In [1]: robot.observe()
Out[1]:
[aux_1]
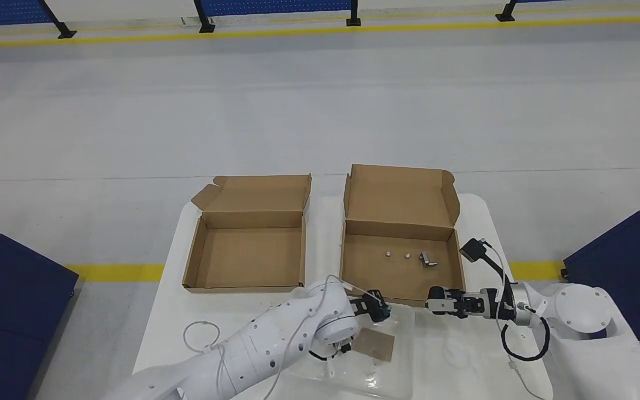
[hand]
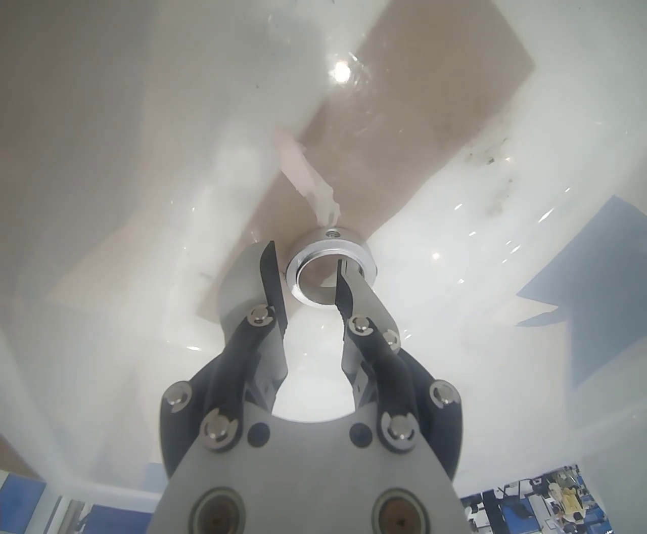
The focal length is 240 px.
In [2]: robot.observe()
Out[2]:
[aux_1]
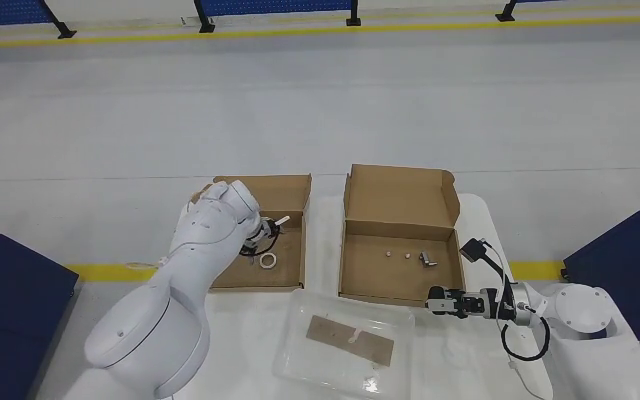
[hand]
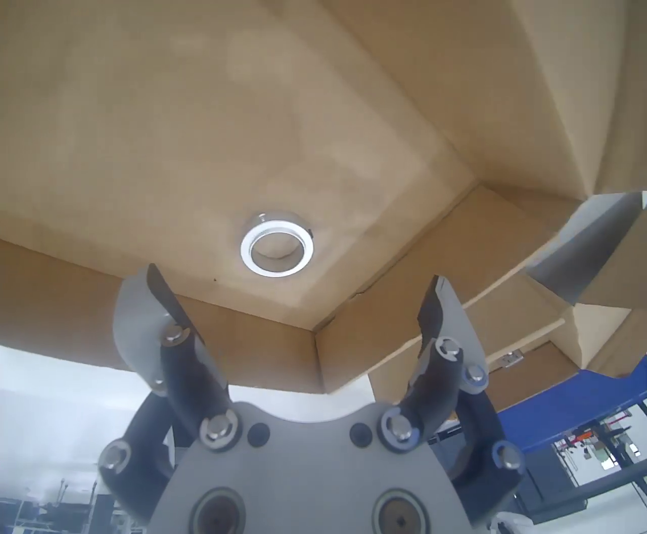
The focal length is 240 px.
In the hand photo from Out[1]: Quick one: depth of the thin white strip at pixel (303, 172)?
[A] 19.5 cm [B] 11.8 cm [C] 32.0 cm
B
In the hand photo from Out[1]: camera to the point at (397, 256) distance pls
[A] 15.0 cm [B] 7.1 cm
A
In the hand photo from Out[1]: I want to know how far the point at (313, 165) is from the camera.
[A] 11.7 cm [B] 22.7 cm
A
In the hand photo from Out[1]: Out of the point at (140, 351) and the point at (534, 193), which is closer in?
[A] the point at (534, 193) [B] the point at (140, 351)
A
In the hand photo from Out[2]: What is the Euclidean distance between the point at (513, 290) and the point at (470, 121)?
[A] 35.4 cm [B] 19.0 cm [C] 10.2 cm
B
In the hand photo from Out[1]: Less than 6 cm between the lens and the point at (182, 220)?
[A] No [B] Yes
A
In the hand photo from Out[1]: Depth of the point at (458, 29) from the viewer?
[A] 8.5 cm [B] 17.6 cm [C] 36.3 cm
A
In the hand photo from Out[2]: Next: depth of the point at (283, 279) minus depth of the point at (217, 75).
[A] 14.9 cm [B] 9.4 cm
B
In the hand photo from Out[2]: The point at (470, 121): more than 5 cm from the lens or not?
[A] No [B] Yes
B
